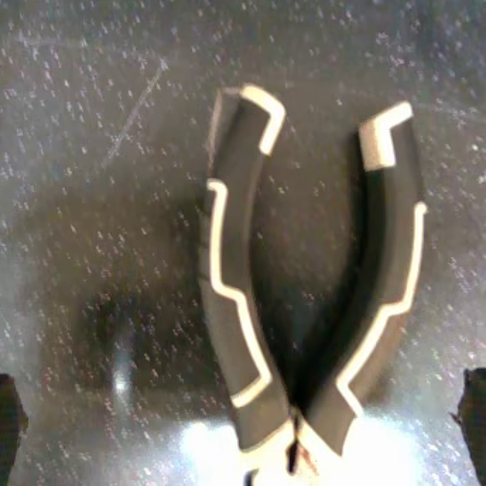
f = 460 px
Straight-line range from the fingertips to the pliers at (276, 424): 2.5 centimeters.
